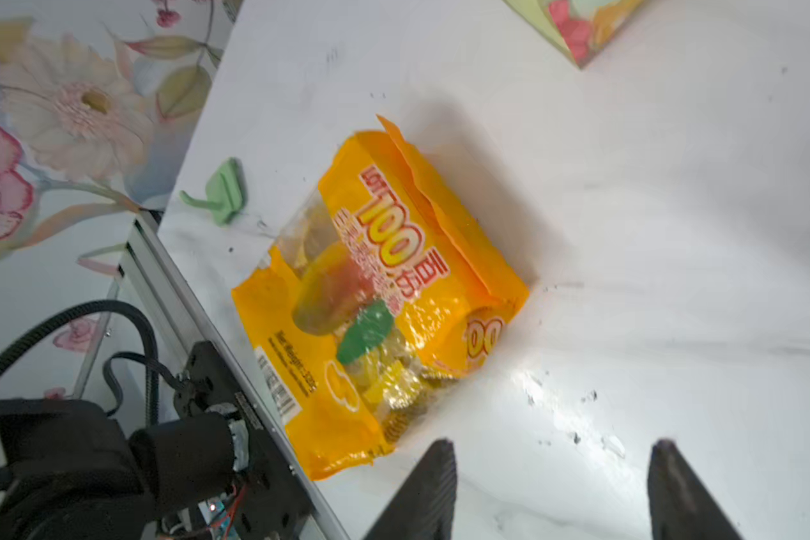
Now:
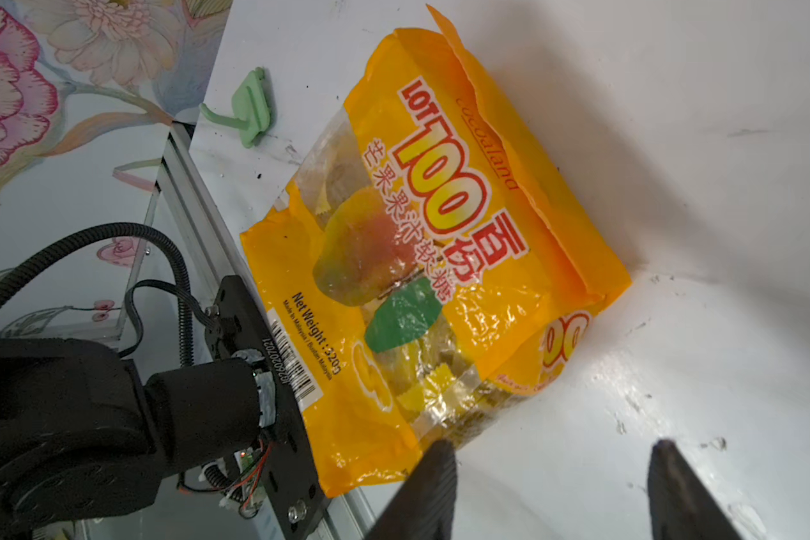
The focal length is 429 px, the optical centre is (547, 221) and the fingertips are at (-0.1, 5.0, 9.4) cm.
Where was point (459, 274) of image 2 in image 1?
[405, 294]
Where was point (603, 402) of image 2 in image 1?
[516, 383]
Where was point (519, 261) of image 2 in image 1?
[444, 279]
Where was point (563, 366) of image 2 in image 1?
[485, 358]
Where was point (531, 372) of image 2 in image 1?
[458, 357]
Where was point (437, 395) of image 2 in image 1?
[392, 384]
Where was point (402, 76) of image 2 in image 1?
[360, 164]
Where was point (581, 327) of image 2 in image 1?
[497, 329]
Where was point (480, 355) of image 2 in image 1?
[421, 348]
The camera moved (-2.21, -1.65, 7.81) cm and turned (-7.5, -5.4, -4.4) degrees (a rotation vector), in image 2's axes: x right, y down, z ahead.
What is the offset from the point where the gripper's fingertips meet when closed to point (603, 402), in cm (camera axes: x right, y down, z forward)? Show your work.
Match in image 1: (516, 383)
Lens distortion: small
With the camera's turn undone = (516, 383) rotated by (7.5, 5.4, 4.4) degrees = (547, 320)
Disparity in y = 320 - 402 = -82 px
Pixels from centre = 320 - 221 = 99 px
Depth = (focal length × move down - pixels from centre × move ahead) / disparity = (429 × (-1.65) - 99 × 7.81) / (-82) = (-707.85 - 773.19) / (-82) = -1481.04 / (-82) = 18.1 cm
Right of the camera ≈ 2.4 cm
Down from the camera ≈ 7.1 cm
Offset = (right, down, depth) - fingertips = (2.4, 7.1, 18.1) - (-0.1, 5.0, 9.4) = (2.5, 2.1, 8.7) cm
Is that point where the fingertips would close? no
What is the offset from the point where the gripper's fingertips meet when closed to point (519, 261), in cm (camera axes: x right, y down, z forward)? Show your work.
Match in image 1: (444, 279)
Lens distortion: small
With the camera's turn undone = (444, 279) rotated by (7.5, 5.4, 4.4) degrees = (485, 216)
Disparity in y = 216 - 261 = -45 px
Pixels from centre = 216 - 221 = -5 px
Depth = (focal length × move down - pixels from centre × move ahead) / disparity = (429 × (-1.65) - (-5) × 7.81) / (-45) = (-707.85 - (-39.05)) / (-45) = -668.8 / (-45) = 14.9 cm
Right of the camera = (x - centre x) × depth / focal length = (519 - 547) × 14.9 / 429 = -1.0 cm
Down from the camera = (y - centre y) × depth / focal length = (261 - 221) × 14.9 / 429 = 1.4 cm
Offset = (right, down, depth) - fingertips = (-1.0, 1.4, 14.9) - (-0.1, 5.0, 9.4) = (-0.9, -3.6, 5.5) cm
Is that point where the fingertips would close? no
